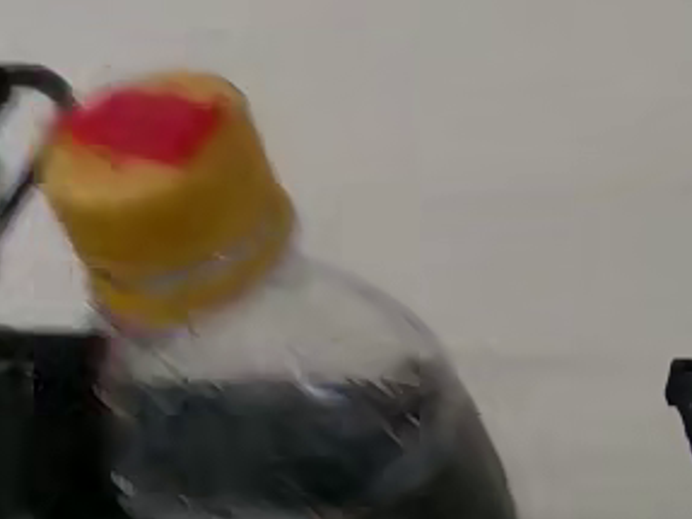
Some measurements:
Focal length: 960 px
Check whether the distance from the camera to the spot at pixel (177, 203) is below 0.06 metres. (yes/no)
No

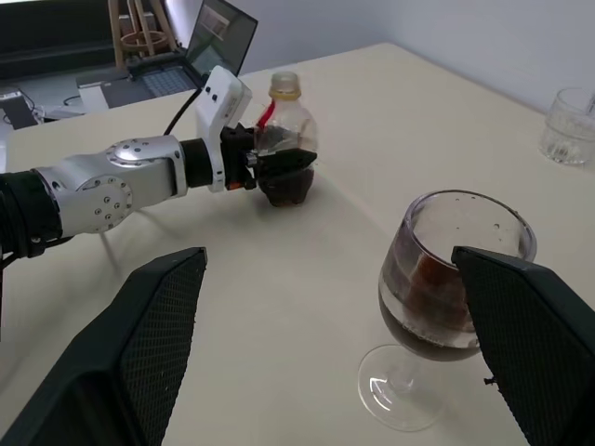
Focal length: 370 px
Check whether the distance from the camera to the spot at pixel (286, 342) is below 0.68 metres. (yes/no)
Yes

